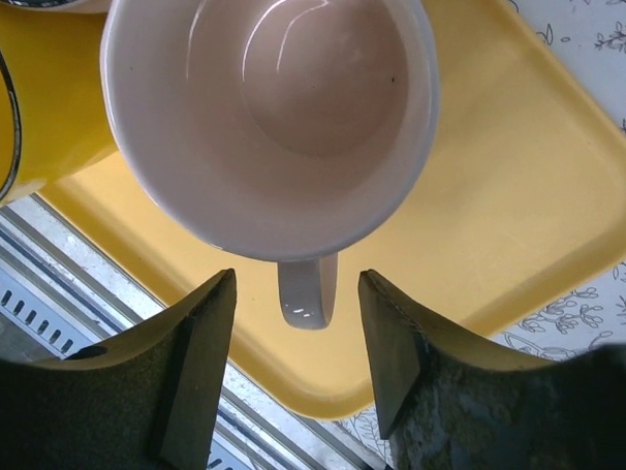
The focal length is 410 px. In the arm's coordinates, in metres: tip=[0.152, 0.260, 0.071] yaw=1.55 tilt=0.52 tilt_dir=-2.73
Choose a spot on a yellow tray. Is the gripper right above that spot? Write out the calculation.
Yellow tray: at (512, 217)
Where the gripper would land: (297, 277)
Offset right in the picture: about 0.085 m
Offset up in the picture: about 0.007 m
Picture right, in the arm's axes = (cos(yaw), sin(yaw)) = (cos(1.55), sin(1.55)) = (0.021, 1.000)
Picture up, in the arm's axes = (-sin(yaw), cos(yaw)) = (-1.000, 0.021)
Move = offset right * picture right + offset up * picture up = 0.085 * (0.021, 1.000) + 0.007 * (-1.000, 0.021) = (-0.005, 0.085) m
Goal = tip + move = (0.152, 0.260) + (-0.005, 0.085) = (0.147, 0.345) m
Distance to move = sqrt((-0.005)^2 + 0.085^2) = 0.085 m
Lined up (within 0.02 m)? 0.085 >= 0.02, so no
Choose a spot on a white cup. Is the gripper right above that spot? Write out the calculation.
White cup: at (214, 98)
Where the gripper would land: (297, 277)
Offset right in the picture: about -0.038 m
Offset up in the picture: about 0.060 m
Picture right, in the arm's axes = (cos(yaw), sin(yaw)) = (cos(1.55), sin(1.55)) = (0.021, 1.000)
Picture up, in the arm's axes = (-sin(yaw), cos(yaw)) = (-1.000, 0.021)
Move = offset right * picture right + offset up * picture up = -0.038 * (0.021, 1.000) + 0.060 * (-1.000, 0.021) = (-0.061, -0.037) m
Goal = tip + move = (0.152, 0.260) + (-0.061, -0.037) = (0.091, 0.223) m
Distance to move = sqrt((-0.061)^2 + (-0.037)^2) = 0.071 m
Lined up (within 0.02 m)? 0.071 >= 0.02, so no
